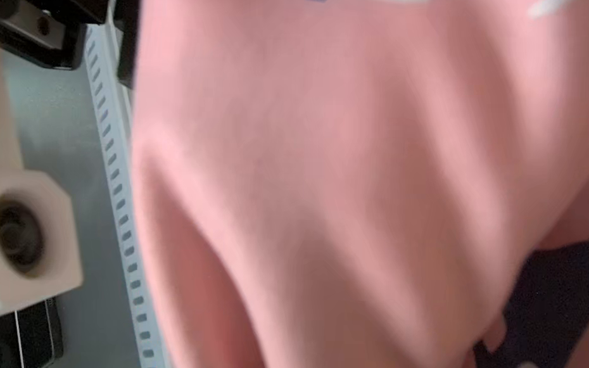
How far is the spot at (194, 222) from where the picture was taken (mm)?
Its depth is about 66 millimetres.
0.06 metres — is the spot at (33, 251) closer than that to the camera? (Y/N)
N.
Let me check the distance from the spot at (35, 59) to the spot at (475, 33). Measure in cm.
About 14.9 centimetres, straight-line.
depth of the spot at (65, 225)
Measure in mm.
It's about 124 millimetres away.
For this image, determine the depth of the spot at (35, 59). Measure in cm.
Depth: 14.6 centimetres.
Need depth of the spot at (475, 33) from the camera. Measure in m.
The camera is 0.053 metres from the spot at (475, 33).
